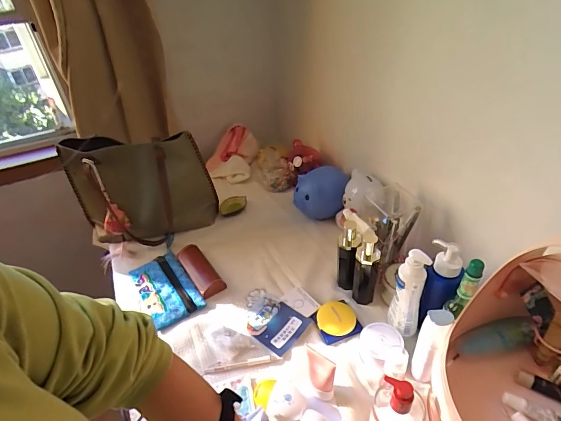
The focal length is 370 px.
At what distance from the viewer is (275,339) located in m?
0.733

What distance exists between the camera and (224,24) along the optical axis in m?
0.906

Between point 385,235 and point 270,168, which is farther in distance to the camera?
point 270,168

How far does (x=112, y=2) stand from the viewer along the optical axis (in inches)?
34.23

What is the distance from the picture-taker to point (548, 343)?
51.3 cm

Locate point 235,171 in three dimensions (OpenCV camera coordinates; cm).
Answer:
(-14.0, -12.2, 114.9)

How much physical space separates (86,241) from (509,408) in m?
1.130

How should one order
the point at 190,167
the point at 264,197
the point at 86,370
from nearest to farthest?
1. the point at 86,370
2. the point at 190,167
3. the point at 264,197

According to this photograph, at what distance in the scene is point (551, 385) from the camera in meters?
0.500

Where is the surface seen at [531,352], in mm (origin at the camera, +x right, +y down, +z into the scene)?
(370, 210, 545)

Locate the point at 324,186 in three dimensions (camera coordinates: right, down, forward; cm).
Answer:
(11.6, -6.3, 97.2)

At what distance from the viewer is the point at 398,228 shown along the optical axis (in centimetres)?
77.0

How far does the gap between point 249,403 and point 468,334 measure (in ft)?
1.232

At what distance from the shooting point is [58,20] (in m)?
0.856

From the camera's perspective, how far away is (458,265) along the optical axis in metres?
0.630

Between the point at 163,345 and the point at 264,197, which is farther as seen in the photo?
the point at 264,197

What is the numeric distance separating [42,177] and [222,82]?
0.619 metres

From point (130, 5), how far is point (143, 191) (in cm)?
44.2

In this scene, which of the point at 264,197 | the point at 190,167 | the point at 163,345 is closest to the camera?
the point at 163,345

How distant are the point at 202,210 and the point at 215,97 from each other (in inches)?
20.45

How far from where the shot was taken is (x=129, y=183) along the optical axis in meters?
0.882

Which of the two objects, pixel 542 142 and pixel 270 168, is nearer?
pixel 542 142

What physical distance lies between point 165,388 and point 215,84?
3.577 ft
